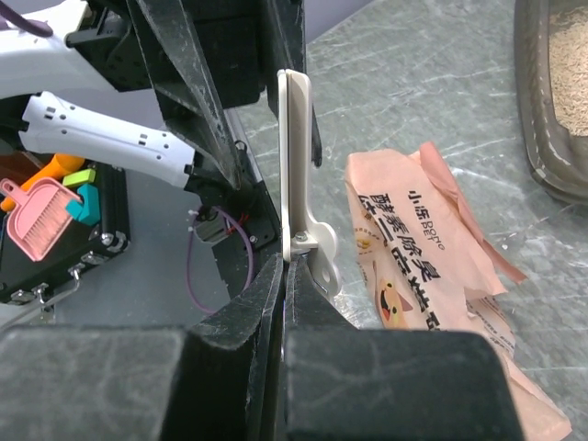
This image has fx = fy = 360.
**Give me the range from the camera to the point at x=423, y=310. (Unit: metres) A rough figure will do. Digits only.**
0.31

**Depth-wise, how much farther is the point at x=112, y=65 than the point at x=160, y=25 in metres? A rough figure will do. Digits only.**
0.14

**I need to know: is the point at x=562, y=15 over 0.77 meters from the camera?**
no

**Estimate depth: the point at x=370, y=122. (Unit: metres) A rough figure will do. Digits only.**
0.59

